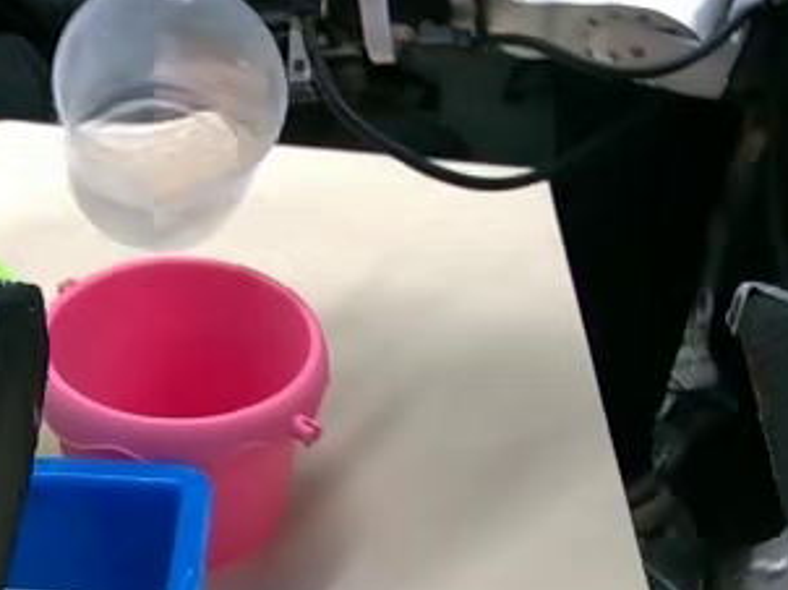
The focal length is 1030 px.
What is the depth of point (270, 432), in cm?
36.0
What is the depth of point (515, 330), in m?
0.528
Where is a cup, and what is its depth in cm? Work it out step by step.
Pixel: (170, 97)
Endpoints: (69, 167), (271, 32)
Span in the image = √((271 − 69)² + (167 − 32)²) = 243 px
Actual span ≈ 9.9 cm
Depth = focal length × actual span ÷ span in the image = 1030 × 9.9 ÷ 243 = 42.0 cm
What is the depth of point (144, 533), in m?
0.349
